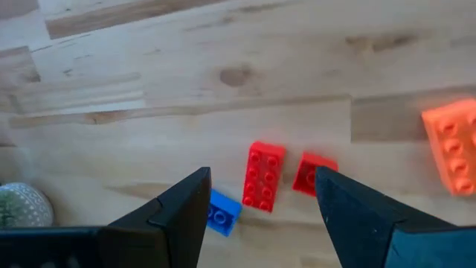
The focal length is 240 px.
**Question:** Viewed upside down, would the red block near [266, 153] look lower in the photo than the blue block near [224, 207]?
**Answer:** Yes

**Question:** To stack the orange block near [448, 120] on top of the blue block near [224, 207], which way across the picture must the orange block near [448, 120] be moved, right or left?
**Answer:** Left

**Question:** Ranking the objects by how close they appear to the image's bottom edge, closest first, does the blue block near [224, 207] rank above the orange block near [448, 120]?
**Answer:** Yes

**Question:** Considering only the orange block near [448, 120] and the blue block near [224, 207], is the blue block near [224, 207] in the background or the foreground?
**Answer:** The background

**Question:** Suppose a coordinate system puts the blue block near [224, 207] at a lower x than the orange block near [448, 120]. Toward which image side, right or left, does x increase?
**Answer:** Right

